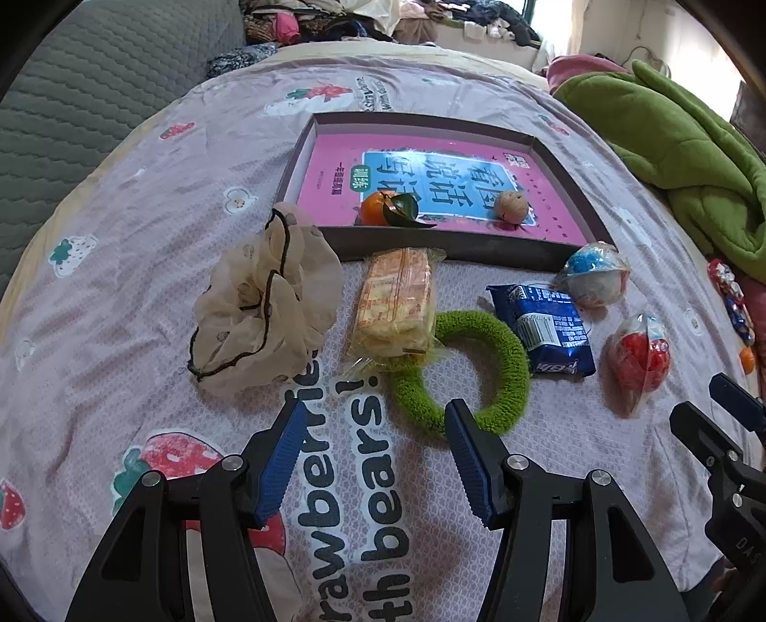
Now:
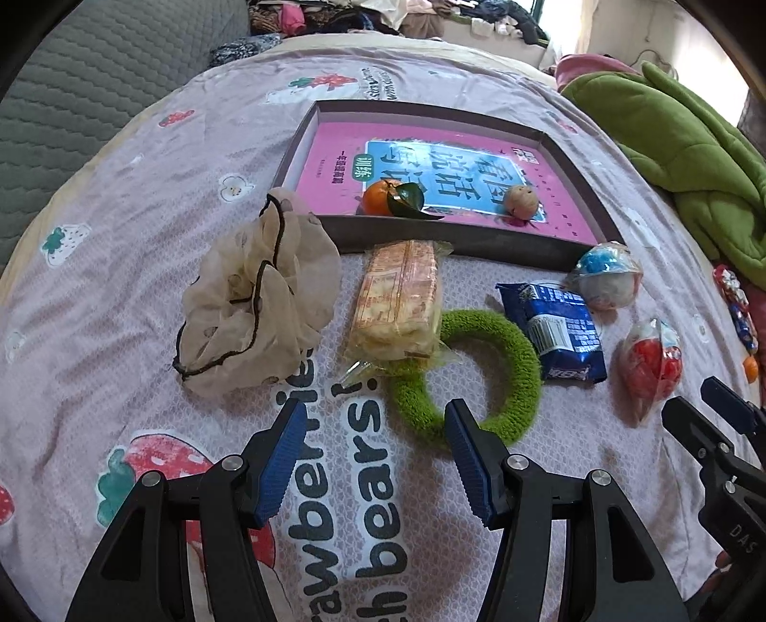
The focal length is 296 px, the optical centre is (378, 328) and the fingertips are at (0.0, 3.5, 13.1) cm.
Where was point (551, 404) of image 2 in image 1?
[541, 396]
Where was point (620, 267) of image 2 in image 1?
[606, 266]
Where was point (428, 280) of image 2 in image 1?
[423, 284]
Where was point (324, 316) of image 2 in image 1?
[328, 320]
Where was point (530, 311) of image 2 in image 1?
[518, 310]
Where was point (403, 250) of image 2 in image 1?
[399, 257]
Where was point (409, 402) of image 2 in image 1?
[408, 394]
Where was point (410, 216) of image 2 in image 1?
[405, 225]
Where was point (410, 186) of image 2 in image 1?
[404, 196]
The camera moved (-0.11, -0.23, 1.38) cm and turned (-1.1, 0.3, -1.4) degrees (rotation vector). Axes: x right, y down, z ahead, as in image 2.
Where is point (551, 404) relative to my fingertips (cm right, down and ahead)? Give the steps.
Match in image 1: (541, 396)
Lens distortion: too large to triangulate
Depth ≈ 14.3 cm
Right of the camera ≈ 9.8 cm
Down from the camera ≈ 4.3 cm
Offset = (right, down, depth) - fingertips = (9.8, 4.3, 14.3) - (0.0, 3.5, 13.1) = (9.8, 0.8, 1.2) cm
If I closed now, would that point be between the fingertips? no
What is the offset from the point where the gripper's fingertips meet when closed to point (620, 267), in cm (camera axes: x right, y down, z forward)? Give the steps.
Match in image 1: (606, 266)
Lens distortion: too large to triangulate
Depth ≈ 14.7 cm
Right of the camera ≈ 16.3 cm
Down from the camera ≈ -4.1 cm
Offset = (right, down, depth) - fingertips = (16.3, -4.1, 14.7) - (0.0, 3.5, 13.1) = (16.3, -7.6, 1.6) cm
If I closed now, would that point be between the fingertips? no
